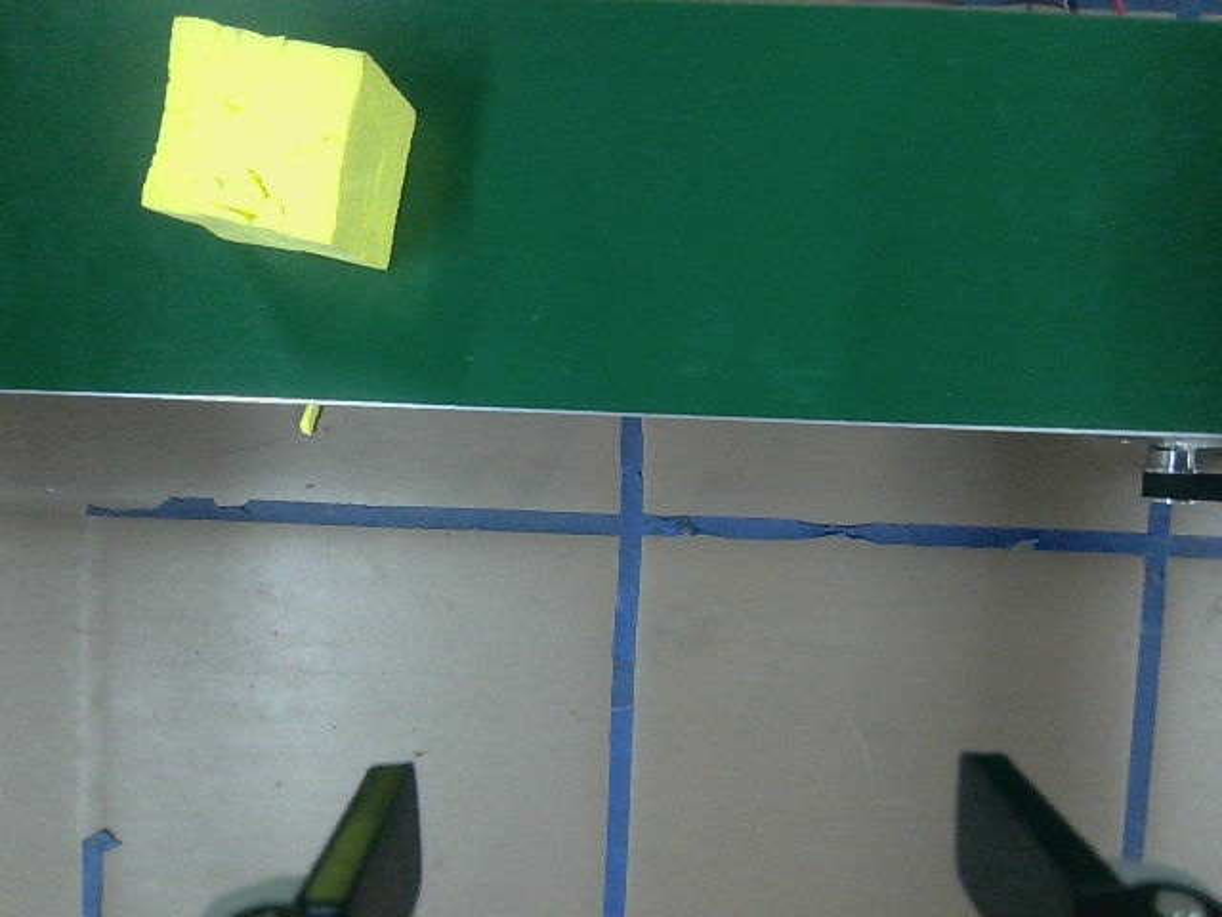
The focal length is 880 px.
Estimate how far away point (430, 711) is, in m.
0.412
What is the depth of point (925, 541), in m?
0.402
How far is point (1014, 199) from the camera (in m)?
0.322
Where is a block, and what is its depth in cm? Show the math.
Position in the image: (281, 142)
Edges: (160, 119), (406, 166)
Apparent span = sqrt((406 - 160)^2 + (166 - 119)^2) = 250 px
Actual span: about 7.8 cm
Distance = focal length * actual span / apparent span = 880 * 7.8 / 250 = 27.5 cm
